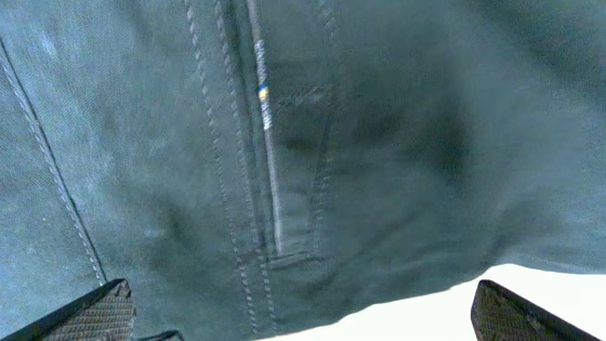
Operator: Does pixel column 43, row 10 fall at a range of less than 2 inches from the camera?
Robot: no
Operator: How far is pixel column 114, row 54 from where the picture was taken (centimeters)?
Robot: 10.1 centimeters
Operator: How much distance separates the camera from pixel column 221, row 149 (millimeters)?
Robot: 121 millimeters
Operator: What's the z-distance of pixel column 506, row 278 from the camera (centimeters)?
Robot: 18.8 centimeters
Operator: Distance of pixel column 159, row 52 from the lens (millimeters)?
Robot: 104 millimeters
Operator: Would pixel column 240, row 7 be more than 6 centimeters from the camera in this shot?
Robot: yes
